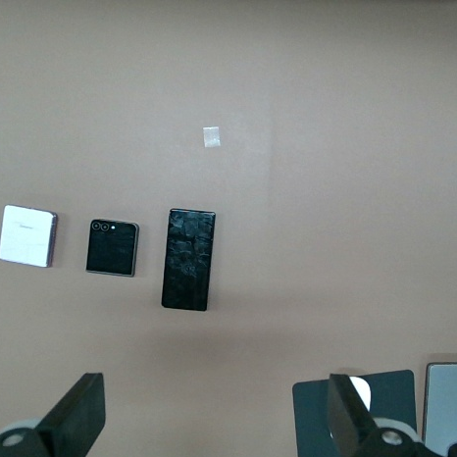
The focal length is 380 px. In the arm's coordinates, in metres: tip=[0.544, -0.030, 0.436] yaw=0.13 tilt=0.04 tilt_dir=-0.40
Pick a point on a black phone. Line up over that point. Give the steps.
Black phone: at (191, 228)
Going straight down, the gripper lands at: (225, 248)
Offset right in the picture ≈ -0.052 m
Offset up in the picture ≈ 0.035 m
Picture right, in the arm's axes = (cos(yaw), sin(yaw)) = (cos(0.13), sin(0.13)) = (0.992, 0.130)
Picture up, in the arm's axes = (-sin(yaw), cos(yaw)) = (-0.130, 0.992)
Move = offset right × picture right + offset up × picture up = -0.052 × (0.992, 0.130) + 0.035 × (-0.130, 0.992) = (-0.056, 0.028) m
Target = tip + move = (0.544, -0.030) + (-0.056, 0.028) = (0.488, -0.002) m
Length of the move = √((-0.056)² + 0.028²) = 0.063 m
Lined up before the move (within 0.02 m)? 0.063 ≥ 0.02, so no
